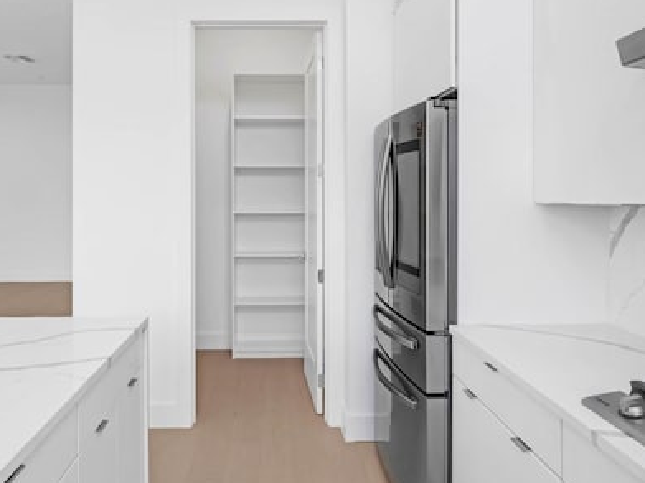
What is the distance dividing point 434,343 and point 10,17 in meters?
5.00

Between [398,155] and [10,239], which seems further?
[10,239]

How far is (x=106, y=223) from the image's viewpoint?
322cm

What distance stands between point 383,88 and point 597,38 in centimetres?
143

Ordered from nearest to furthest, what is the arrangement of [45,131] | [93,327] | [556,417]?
[556,417] → [93,327] → [45,131]

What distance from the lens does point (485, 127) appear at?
7.16 feet

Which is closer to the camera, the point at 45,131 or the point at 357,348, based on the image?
the point at 357,348

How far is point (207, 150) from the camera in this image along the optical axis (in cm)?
489

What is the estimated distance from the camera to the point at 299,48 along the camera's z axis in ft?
15.7

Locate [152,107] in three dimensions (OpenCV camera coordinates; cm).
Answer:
(-99, -78, 320)

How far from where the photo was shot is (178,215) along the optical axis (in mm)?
3257

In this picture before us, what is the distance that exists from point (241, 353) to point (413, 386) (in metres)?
2.69

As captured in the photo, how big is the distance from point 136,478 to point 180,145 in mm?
1825

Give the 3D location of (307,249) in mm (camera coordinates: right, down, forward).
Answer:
(-116, 52, 4111)

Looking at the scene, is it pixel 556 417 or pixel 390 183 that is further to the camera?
pixel 390 183

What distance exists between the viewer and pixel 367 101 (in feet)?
10.2

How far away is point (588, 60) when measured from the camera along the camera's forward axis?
185 centimetres

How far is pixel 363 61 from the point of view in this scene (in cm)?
309

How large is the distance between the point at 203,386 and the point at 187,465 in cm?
119

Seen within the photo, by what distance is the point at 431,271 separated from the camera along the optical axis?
7.12ft

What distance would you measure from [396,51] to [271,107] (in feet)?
6.63

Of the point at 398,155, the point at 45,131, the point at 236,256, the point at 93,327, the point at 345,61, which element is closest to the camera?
the point at 93,327

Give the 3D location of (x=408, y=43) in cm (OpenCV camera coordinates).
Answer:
(41, -95, 272)
